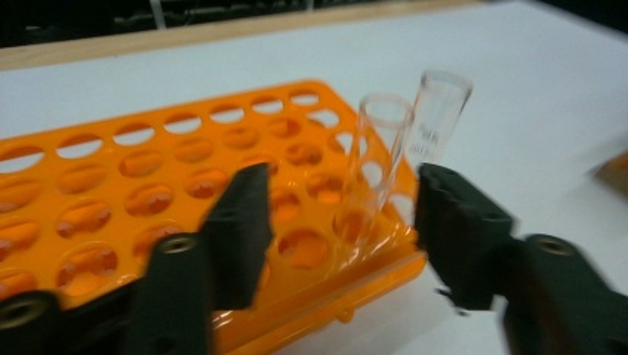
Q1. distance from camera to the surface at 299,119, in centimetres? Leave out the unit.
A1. 17.2

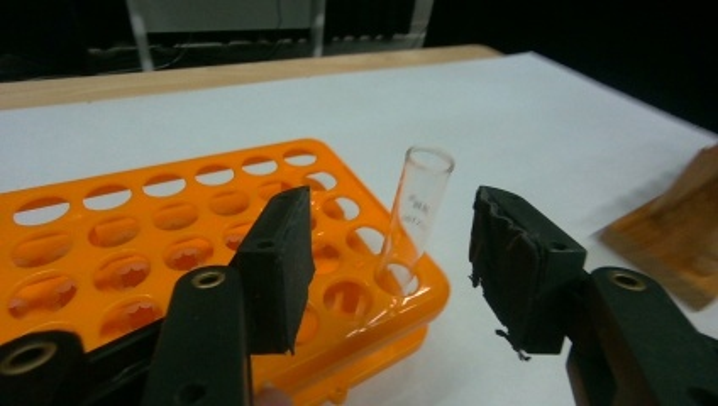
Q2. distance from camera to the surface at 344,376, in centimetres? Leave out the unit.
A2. 14.1

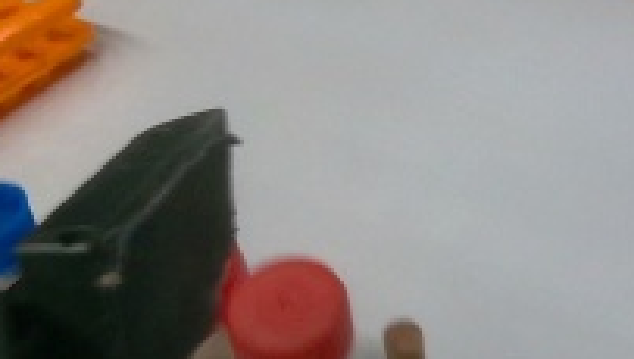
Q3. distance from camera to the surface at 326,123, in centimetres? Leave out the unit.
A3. 35.7

